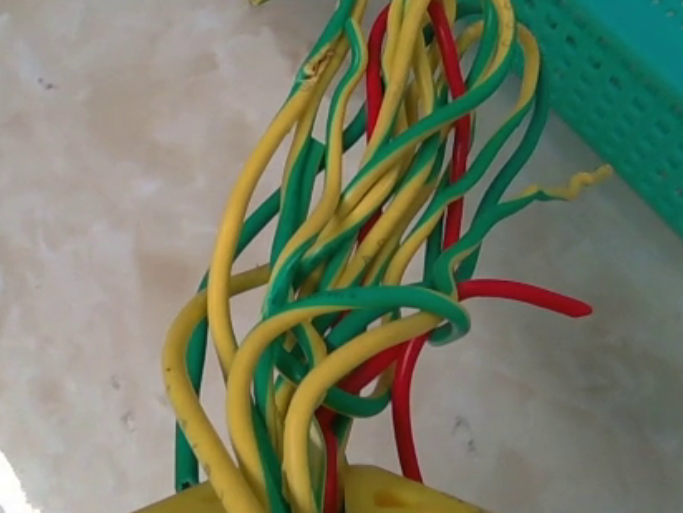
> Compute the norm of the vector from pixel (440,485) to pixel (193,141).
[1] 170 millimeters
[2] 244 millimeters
1
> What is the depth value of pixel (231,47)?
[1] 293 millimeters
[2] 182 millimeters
1
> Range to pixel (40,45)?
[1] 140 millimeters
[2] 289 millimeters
2
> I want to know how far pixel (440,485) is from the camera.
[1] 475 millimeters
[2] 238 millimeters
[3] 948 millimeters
2
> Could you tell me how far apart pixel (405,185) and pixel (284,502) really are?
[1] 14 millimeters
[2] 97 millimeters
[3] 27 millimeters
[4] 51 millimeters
4
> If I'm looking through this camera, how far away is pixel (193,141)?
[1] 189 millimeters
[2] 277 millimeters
2
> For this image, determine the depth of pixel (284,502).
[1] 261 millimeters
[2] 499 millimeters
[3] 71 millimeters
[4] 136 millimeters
3
